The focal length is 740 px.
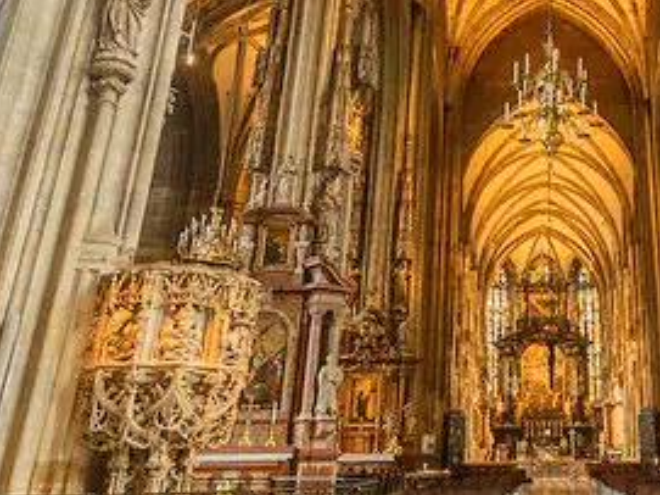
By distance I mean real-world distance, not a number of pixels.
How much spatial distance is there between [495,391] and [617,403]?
7.27 metres

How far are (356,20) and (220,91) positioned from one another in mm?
12297

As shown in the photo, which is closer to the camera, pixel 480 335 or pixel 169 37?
pixel 169 37

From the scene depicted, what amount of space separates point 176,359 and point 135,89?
8.83ft

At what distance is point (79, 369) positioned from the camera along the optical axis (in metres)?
7.09

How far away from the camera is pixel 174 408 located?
6.82 m

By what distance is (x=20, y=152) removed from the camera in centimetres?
727

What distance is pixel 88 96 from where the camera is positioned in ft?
24.8

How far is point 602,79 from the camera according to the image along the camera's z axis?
29.1 meters

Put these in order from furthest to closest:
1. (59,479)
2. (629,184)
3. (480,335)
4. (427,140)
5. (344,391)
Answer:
(480,335), (629,184), (427,140), (344,391), (59,479)

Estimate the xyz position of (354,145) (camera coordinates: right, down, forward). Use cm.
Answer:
(61, -222, 1631)

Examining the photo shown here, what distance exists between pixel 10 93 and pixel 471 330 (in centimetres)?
3113

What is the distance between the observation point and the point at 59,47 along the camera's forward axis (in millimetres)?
7444

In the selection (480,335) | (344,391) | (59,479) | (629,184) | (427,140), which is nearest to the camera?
(59,479)

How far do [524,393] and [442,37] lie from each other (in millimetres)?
24742

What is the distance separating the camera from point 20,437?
22.6 feet

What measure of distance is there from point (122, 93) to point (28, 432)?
2.93 m

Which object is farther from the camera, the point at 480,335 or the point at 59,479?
the point at 480,335

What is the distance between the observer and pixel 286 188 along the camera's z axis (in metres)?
13.8

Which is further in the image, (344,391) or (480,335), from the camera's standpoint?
(480,335)

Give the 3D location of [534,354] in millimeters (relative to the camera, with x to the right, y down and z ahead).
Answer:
(12432, 6502, 44580)

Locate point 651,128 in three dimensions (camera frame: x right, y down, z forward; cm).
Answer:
(1188, -433, 2549)

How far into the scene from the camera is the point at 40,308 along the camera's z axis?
23.3 ft
